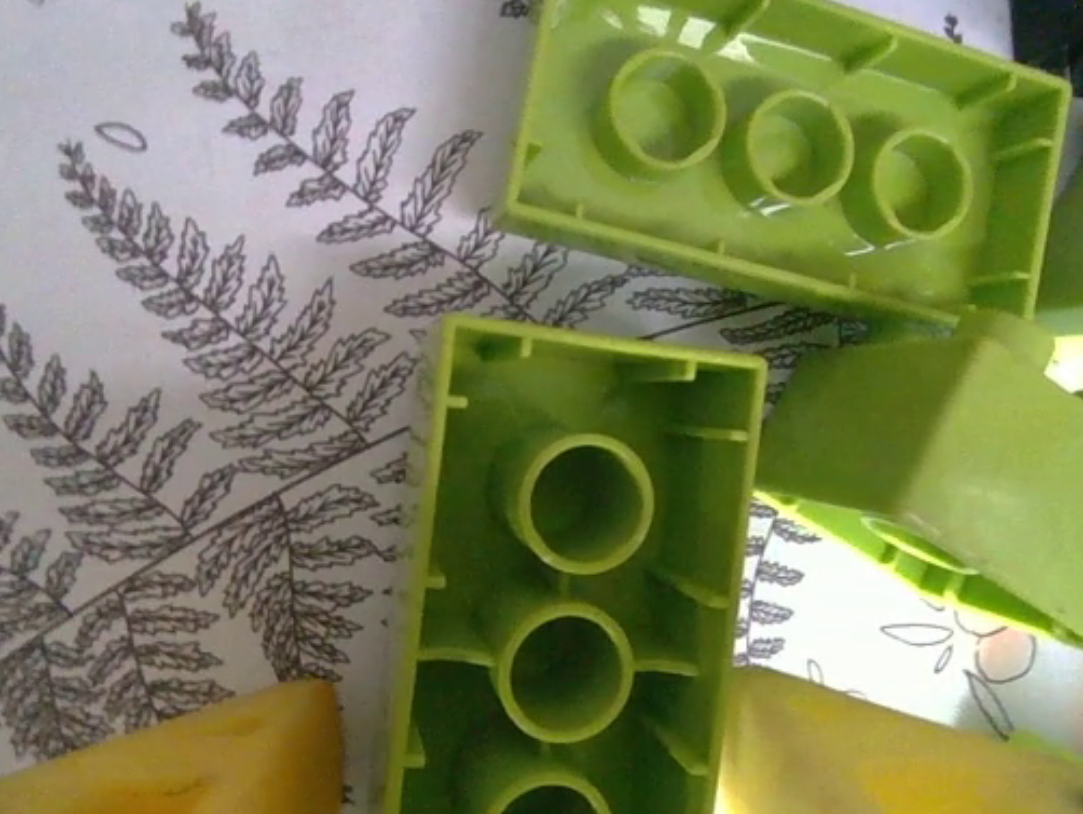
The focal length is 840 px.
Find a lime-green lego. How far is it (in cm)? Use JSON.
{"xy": [583, 471], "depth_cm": 9.2}
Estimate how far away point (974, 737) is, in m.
0.073
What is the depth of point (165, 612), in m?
0.091
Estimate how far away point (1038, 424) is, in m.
0.077
